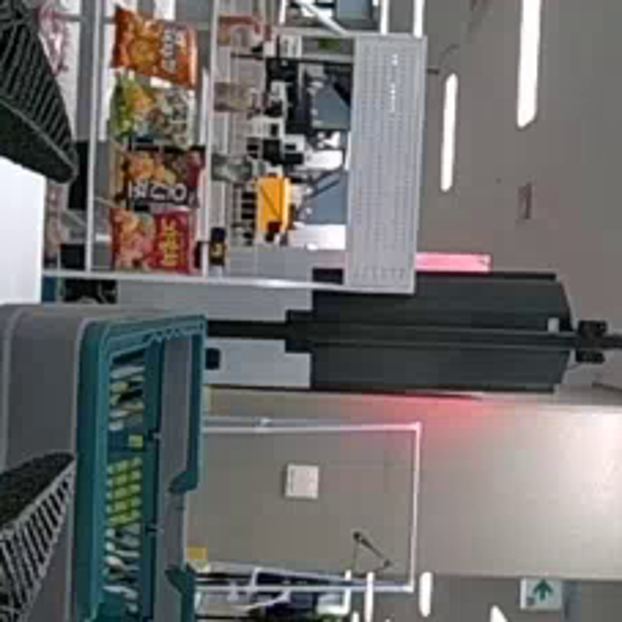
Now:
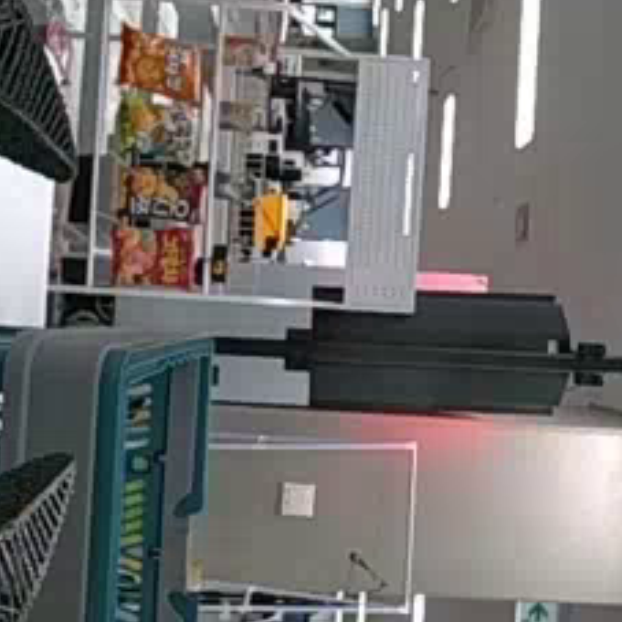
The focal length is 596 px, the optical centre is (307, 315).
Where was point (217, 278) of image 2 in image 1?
[216, 260]
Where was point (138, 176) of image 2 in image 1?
[135, 160]
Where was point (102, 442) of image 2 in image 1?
[84, 409]
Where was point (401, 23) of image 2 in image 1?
[401, 2]
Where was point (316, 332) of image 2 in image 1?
[316, 314]
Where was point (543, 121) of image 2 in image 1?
[545, 100]
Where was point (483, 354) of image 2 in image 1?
[483, 334]
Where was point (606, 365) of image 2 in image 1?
[607, 343]
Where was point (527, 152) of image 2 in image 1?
[529, 130]
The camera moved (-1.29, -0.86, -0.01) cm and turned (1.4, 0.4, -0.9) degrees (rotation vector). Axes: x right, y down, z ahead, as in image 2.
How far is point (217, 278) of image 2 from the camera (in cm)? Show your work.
Match in image 1: (216, 260)
Lens distortion: small
Without the rotation = (216, 260) rotated by (-1.4, -0.4, 0.9) degrees = (213, 273)
Shift in y = 273 - 278 = -5 px, too small to triangulate
Depth by eye ~ 144.7 cm
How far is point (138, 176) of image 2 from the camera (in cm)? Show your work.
Match in image 1: (135, 160)
Lens distortion: small
Without the rotation = (135, 160) rotated by (-1.4, -0.4, 0.9) degrees = (134, 172)
Shift in x = 134 - 138 = -4 px, too small to triangulate
Depth by eye ~ 154.4 cm
